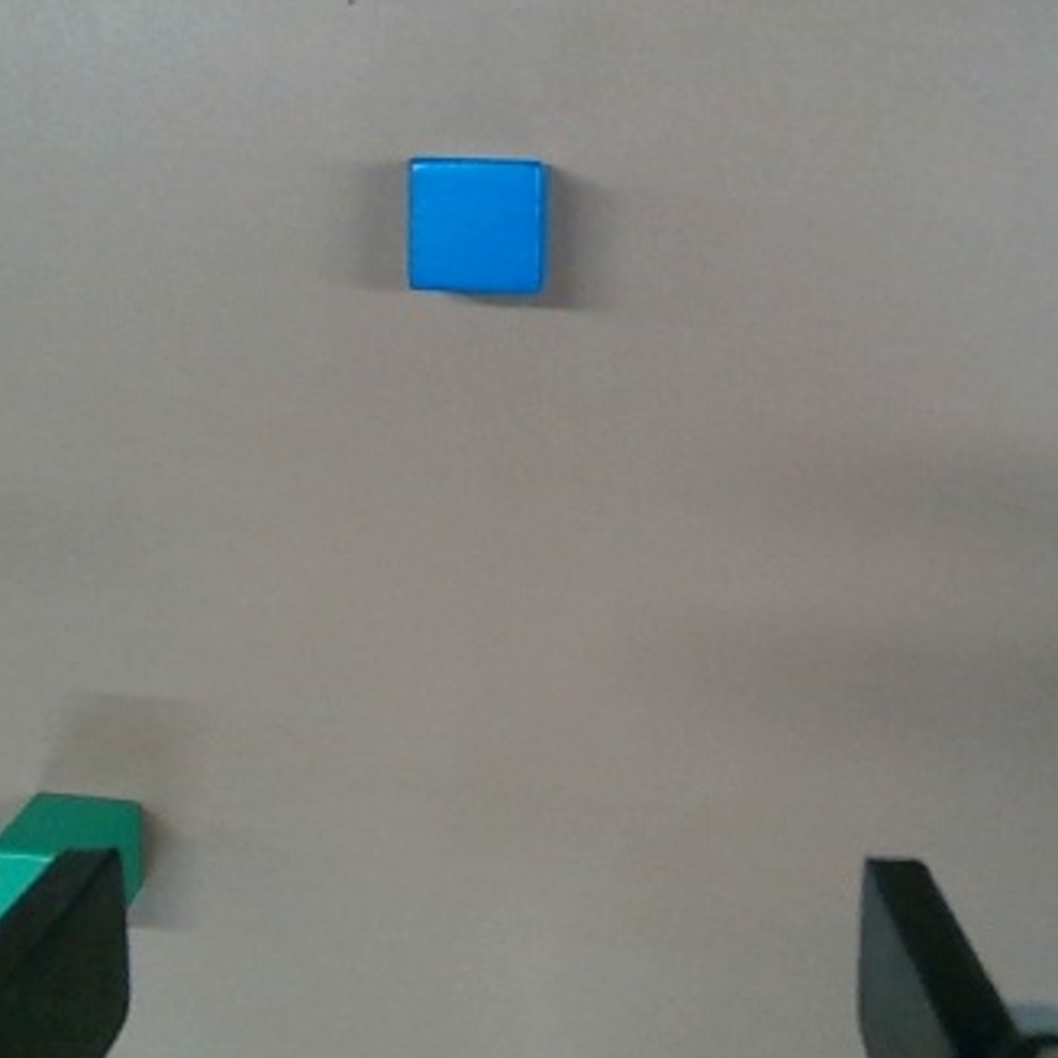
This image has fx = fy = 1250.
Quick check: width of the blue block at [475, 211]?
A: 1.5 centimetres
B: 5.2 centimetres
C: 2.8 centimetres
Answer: B
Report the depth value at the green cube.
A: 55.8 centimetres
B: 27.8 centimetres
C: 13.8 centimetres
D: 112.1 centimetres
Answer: A
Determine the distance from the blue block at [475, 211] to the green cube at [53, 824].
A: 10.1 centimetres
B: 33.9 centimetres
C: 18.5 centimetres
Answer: B
